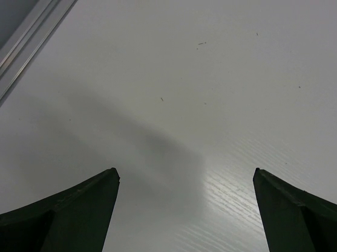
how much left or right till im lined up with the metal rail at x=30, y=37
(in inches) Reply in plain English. In the left-right direction, the metal rail at x=30, y=37 is displaced from the claw by 5.9 in to the left.
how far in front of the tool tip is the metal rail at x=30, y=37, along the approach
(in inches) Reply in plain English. The approach-axis offset between the TCP and the metal rail at x=30, y=37 is 5.6 in.
